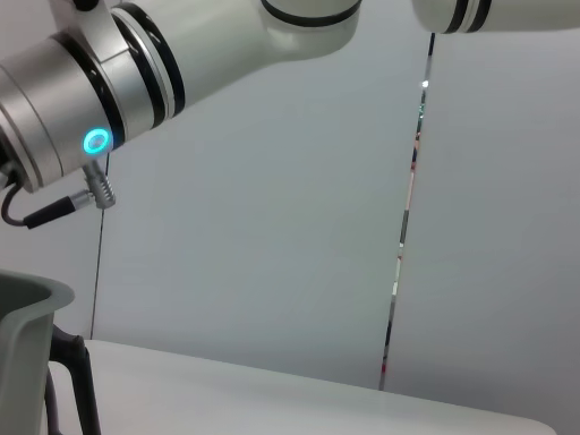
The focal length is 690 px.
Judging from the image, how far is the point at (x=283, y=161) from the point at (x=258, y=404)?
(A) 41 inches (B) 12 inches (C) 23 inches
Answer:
B
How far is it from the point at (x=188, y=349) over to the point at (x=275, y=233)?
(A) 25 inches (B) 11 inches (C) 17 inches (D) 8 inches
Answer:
D
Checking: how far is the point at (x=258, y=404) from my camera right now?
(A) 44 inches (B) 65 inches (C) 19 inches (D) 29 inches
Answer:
D
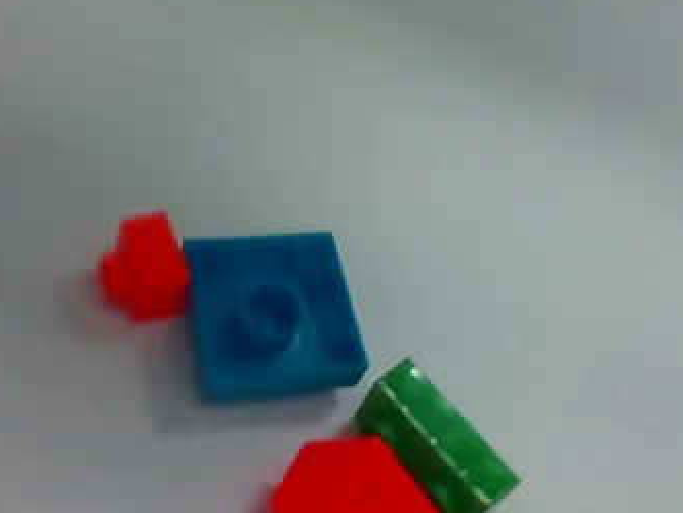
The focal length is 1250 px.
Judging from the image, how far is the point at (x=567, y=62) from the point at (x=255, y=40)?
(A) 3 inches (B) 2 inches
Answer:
A
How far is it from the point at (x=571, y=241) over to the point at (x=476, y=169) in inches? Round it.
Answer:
1 inch
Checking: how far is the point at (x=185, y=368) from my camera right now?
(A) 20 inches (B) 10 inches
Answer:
B
